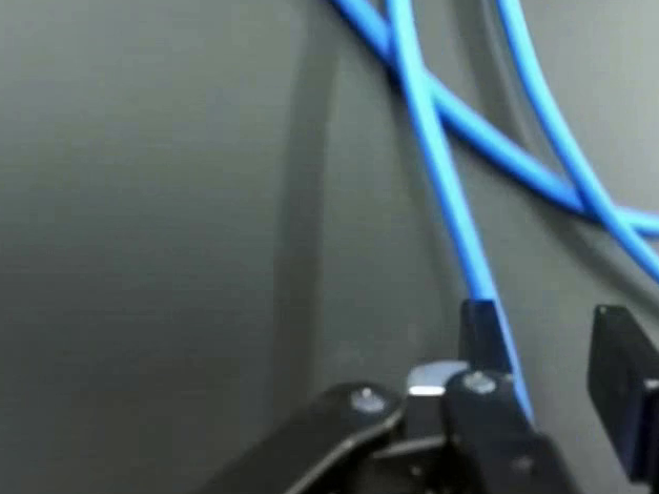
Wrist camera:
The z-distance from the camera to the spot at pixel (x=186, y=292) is 167 mm.
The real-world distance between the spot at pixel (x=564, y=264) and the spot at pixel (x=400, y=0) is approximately 85 mm.
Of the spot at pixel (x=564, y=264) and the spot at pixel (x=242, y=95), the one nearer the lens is the spot at pixel (x=242, y=95).
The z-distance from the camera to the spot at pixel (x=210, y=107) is 168 mm.
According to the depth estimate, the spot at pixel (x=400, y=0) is 180 mm from the camera.
